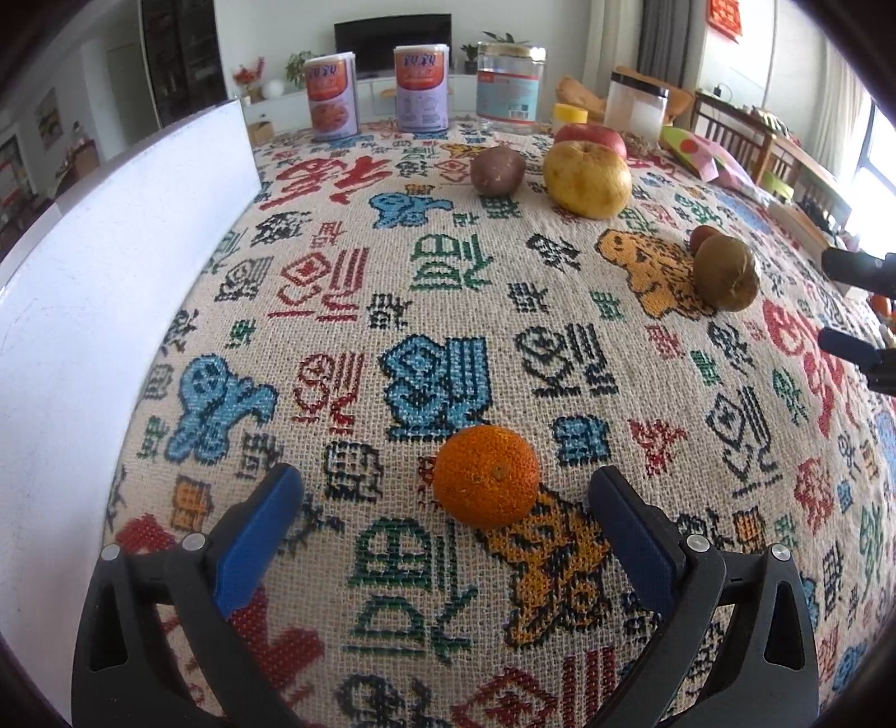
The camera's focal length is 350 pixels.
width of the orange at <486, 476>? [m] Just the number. 0.03
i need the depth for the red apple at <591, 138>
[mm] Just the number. 217
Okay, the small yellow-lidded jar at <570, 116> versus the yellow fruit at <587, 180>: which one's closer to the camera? yellow fruit
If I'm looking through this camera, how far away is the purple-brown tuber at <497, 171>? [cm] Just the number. 20
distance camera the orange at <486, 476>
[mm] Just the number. 90
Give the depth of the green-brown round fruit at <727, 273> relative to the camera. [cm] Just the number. 14
